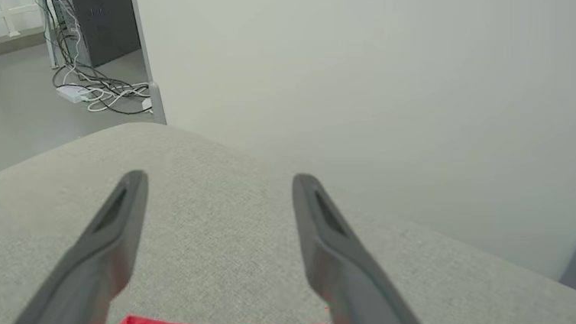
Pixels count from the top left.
(1) distance camera the spot at pixel (182, 289)
A. 15.7 cm
B. 25.9 cm
Solution: B.
(2) Please give distance of the spot at pixel (467, 44) from the spot at pixel (440, 85).
A. 6.0 cm
B. 4.2 cm
C. 8.6 cm
D. 2.9 cm
Solution: A.
(3) The spot at pixel (272, 66): less than 50 cm from camera?
A. Yes
B. No
Solution: B.
(4) The spot at pixel (376, 136) is how far from the camera?
A. 13.8 cm
B. 22.9 cm
C. 63.1 cm
D. 38.0 cm
Solution: C.
(5) Please identify which of the spot at pixel (346, 248) and the spot at pixel (70, 302) is nearest the camera.
A. the spot at pixel (346, 248)
B. the spot at pixel (70, 302)
Solution: B.
(6) Can you tell how far the spot at pixel (467, 44) is from the camera?
A. 136.5 cm
B. 69.3 cm
C. 97.2 cm
D. 49.4 cm
Solution: D.
(7) Checking: how far is the spot at pixel (440, 85) from my camera right now?
A. 53.4 cm
B. 88.6 cm
Solution: A.
(8) what is distance between the spot at pixel (70, 302) and the spot at pixel (376, 136)
A. 36.9 cm
B. 159.5 cm
C. 97.9 cm
D. 60.1 cm
Solution: D.
